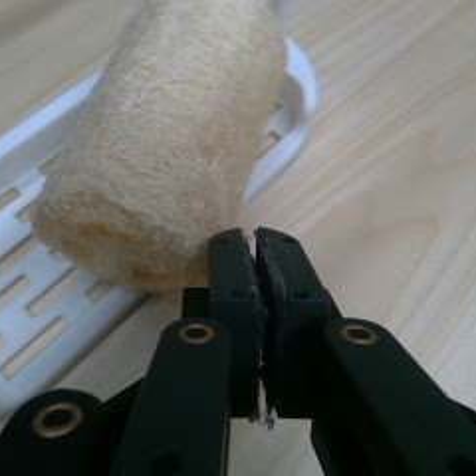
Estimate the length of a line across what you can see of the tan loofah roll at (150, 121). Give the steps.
Actual span ≈ 4.6 cm
Endpoints: (94, 92), (251, 173)
Span in pixels = √((251 - 94)² + (173 - 92)²) = 177 px
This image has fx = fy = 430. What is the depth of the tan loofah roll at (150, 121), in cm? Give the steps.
Depth = focal length × actual span / span in pixels = 430 × 4.6 / 177 = 11.2 cm
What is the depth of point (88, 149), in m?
0.101
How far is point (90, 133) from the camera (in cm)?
10.4
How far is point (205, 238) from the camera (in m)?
0.096
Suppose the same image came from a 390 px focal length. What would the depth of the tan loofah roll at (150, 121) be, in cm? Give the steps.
Depth = focal length × actual span / span in pixels = 390 × 4.6 / 177 = 10.1 cm
